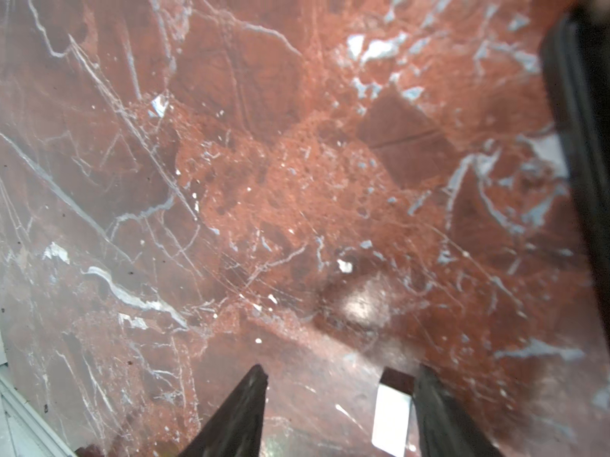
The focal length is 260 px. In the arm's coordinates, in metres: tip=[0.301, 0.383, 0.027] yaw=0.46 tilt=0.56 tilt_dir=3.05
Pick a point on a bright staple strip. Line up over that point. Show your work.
Bright staple strip: at (392, 416)
Where the gripper would land: (351, 352)
Error right in the picture ~ 0.018 m
Error up in the picture ~ -0.021 m
Picture right, in the arm's axes = (cos(yaw), sin(yaw)) = (cos(0.46), sin(0.46)) = (0.896, 0.444)
Picture up, in the arm's axes = (-sin(yaw), cos(yaw)) = (-0.444, 0.896)
Move = error right * picture right + error up * picture up = 0.018 * (0.896, 0.444) + (-0.021) * (-0.444, 0.896) = (0.025, -0.011) m
Target = tip + move = (0.301, 0.383) + (0.025, -0.011) = (0.326, 0.372) m
Distance to move = sqrt(0.025**2 + (-0.011)**2) = 0.027 m
Lined up before the move (within 0.02 m)? 0.027 >= 0.02, so no
